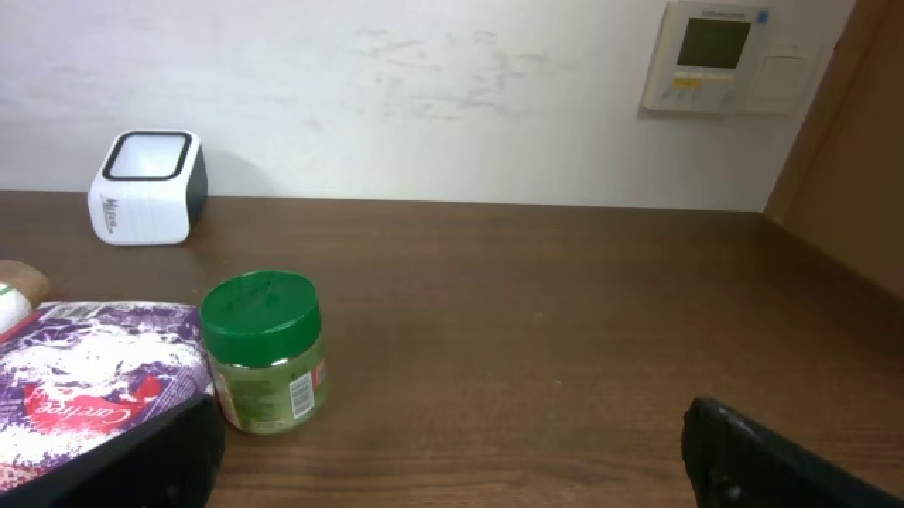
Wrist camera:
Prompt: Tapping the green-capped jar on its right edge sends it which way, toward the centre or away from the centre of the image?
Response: Away from the centre

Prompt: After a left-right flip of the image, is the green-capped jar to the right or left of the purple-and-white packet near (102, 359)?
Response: Left

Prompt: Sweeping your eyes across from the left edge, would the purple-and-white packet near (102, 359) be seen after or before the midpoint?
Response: Before

